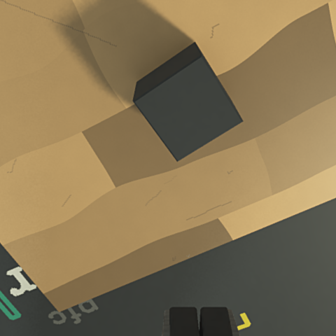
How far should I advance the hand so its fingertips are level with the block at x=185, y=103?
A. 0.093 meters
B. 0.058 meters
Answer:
A.
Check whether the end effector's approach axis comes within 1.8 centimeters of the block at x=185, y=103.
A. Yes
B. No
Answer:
B.
